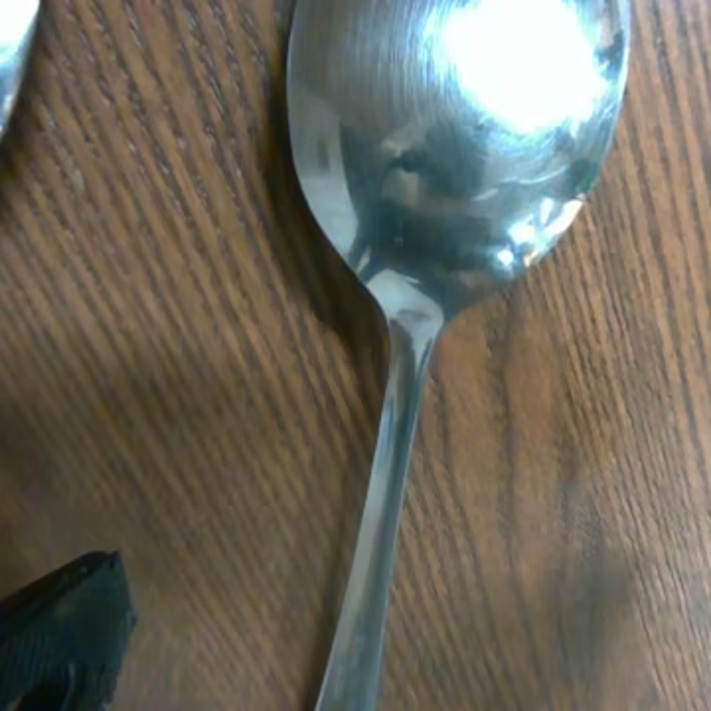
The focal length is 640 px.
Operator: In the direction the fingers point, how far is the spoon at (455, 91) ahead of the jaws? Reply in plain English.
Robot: The forward distance from the fingertips along the gripper's axis to the spoon at (455, 91) is 1.9 centimetres.
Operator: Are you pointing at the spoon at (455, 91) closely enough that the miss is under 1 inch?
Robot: no
